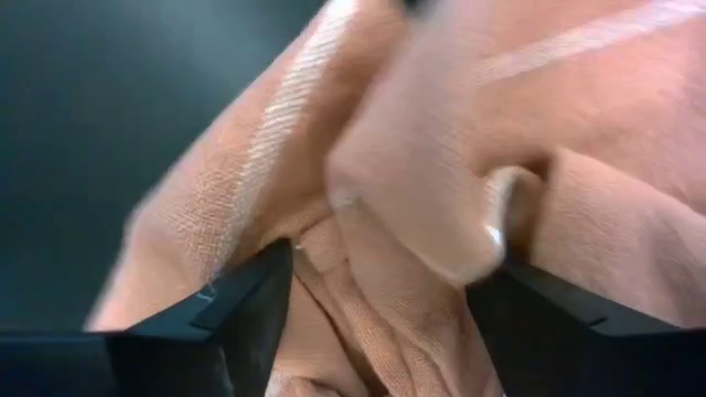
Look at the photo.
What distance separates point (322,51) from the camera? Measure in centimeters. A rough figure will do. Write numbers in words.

nine centimetres

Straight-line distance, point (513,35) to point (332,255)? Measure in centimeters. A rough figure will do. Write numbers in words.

seven centimetres

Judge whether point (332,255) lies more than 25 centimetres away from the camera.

no

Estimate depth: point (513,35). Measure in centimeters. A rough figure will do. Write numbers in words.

nine centimetres

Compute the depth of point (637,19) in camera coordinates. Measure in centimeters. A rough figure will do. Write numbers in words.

nine centimetres

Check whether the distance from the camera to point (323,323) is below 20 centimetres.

yes

